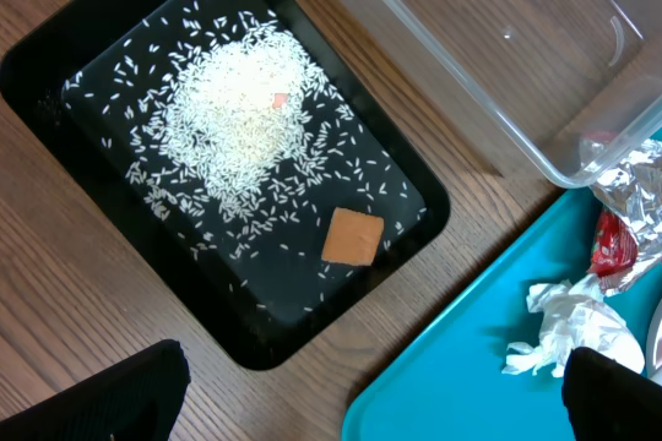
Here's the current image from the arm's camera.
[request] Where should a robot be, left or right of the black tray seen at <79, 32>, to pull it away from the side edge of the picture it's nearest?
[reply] Right.
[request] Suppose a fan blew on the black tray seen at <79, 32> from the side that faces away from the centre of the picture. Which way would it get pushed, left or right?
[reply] Right.
